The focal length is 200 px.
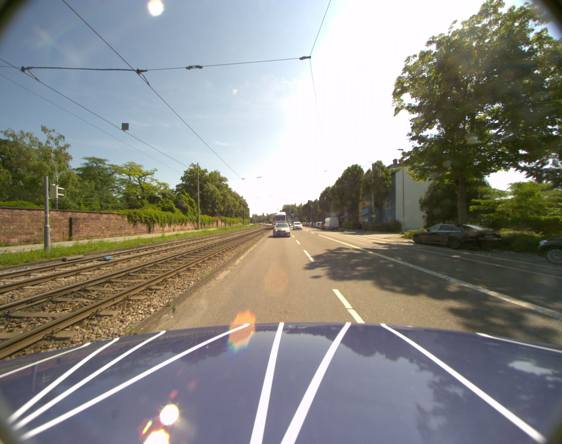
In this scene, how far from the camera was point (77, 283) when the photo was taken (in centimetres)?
562

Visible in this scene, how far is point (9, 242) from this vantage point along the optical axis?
10463mm

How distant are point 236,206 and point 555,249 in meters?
71.3

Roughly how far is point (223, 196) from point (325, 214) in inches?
1533

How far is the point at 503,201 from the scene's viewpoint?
48.4 ft

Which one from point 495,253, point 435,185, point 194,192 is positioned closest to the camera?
point 495,253

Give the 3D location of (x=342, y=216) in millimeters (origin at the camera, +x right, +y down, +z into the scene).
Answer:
(17676, -2318, 57736)

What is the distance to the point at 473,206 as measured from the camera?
58.7ft

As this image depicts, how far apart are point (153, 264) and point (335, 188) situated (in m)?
49.4

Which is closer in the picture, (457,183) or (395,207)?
(457,183)

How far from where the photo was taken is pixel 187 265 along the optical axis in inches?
310

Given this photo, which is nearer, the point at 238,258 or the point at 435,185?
the point at 238,258

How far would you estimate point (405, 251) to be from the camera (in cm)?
1067

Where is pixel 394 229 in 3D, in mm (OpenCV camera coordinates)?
(17340, 853, 30408)

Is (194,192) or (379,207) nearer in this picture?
(379,207)

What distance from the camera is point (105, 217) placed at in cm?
1611

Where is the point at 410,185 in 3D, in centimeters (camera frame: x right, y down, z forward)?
(2009, -601, 3087)

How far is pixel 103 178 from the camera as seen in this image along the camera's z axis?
53.9m

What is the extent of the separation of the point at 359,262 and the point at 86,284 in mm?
8689

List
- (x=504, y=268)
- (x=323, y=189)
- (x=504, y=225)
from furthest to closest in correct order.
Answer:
(x=323, y=189), (x=504, y=225), (x=504, y=268)

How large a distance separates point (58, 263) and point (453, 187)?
27613 millimetres

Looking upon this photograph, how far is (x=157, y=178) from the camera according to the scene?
3986cm

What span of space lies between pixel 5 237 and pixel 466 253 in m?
24.2
